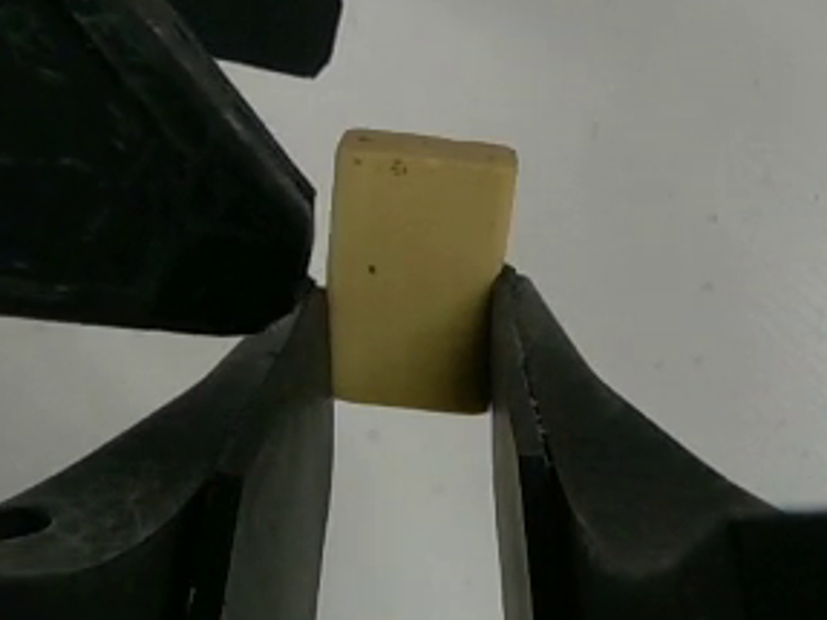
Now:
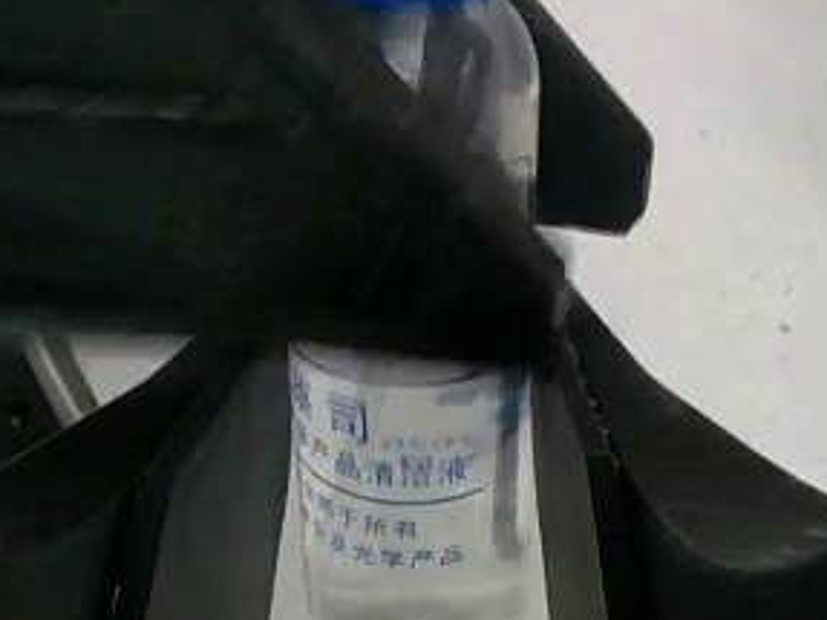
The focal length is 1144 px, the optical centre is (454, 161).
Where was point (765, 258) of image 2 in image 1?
hidden
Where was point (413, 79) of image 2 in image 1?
moved
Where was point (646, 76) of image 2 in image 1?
[402, 117]
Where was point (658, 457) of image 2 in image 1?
on the gripper
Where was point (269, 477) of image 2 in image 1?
on the gripper
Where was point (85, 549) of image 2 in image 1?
on the gripper
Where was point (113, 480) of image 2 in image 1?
on the gripper
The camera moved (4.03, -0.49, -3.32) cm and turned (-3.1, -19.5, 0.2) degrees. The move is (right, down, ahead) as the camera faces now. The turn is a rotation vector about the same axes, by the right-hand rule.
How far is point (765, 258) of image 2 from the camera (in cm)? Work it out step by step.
In image 1: hidden, so can't triangulate
Depth: about 33.6 cm
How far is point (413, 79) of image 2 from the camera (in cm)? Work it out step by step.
In image 1: it moved, so can't triangulate
Depth: about 11.5 cm
